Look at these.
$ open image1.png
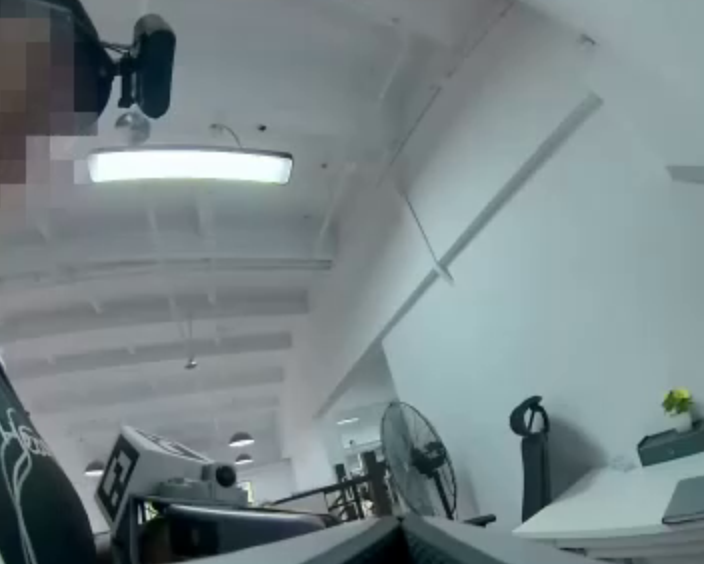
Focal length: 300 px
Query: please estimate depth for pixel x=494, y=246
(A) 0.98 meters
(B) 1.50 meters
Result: (B)
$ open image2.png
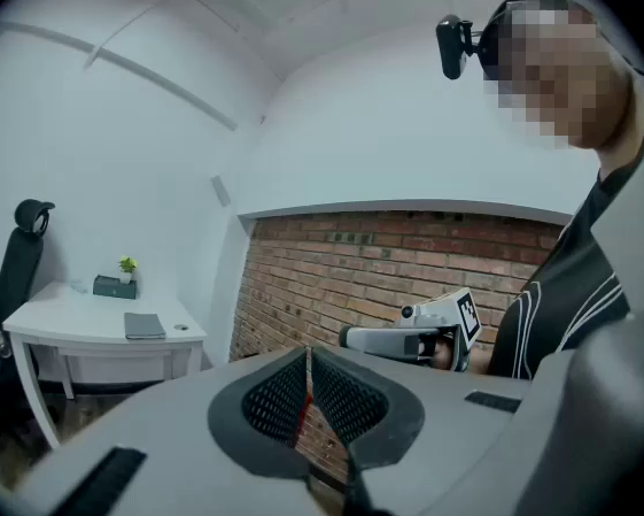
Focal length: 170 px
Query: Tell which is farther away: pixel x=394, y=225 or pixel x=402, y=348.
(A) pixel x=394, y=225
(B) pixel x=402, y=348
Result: (A)
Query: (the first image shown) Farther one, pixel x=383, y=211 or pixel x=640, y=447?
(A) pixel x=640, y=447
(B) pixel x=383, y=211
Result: (B)
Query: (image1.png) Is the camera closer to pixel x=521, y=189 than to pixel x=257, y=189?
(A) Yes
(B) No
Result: (A)
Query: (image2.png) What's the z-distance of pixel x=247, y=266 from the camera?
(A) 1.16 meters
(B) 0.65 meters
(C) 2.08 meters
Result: (A)
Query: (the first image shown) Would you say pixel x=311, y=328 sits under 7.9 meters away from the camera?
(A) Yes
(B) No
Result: (A)
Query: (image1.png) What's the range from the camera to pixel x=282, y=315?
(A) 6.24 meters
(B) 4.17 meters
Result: (B)
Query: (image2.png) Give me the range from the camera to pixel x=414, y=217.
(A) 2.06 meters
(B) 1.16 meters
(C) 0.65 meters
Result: (C)
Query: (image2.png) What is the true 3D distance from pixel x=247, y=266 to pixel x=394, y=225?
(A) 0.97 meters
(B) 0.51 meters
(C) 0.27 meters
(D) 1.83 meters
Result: (A)
